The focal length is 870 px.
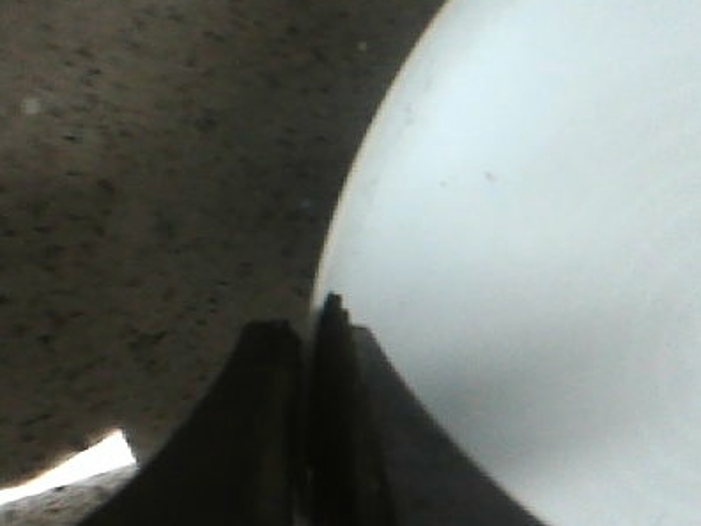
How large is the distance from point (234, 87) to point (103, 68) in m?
0.03

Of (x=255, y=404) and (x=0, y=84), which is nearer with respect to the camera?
(x=255, y=404)

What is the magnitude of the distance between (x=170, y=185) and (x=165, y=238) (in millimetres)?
11

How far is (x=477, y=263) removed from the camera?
0.17 meters

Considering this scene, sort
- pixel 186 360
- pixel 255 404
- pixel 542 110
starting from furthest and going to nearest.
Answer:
1. pixel 186 360
2. pixel 542 110
3. pixel 255 404

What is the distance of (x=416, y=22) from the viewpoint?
206 millimetres

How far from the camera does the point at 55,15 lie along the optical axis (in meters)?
0.17

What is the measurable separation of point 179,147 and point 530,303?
3.15 inches

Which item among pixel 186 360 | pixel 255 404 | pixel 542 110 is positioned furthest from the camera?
pixel 186 360

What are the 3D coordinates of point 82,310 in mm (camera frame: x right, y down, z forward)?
(-55, 10, 178)

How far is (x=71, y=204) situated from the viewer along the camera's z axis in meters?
0.18

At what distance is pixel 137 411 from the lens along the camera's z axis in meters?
0.18

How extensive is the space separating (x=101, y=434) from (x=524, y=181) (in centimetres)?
10.0

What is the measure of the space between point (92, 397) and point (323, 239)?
6.0 cm

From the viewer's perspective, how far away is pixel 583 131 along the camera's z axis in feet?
0.56

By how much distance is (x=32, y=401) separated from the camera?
174 mm

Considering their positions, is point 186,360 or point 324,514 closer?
point 324,514

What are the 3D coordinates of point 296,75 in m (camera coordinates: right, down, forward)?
(-0.012, -0.043, 0.195)

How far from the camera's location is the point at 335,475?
0.318 feet

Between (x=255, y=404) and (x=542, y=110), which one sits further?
(x=542, y=110)

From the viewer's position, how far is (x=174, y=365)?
0.19m

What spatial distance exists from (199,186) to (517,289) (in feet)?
0.23

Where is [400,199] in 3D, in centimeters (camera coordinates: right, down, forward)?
(0.9, -1.2, 15.9)
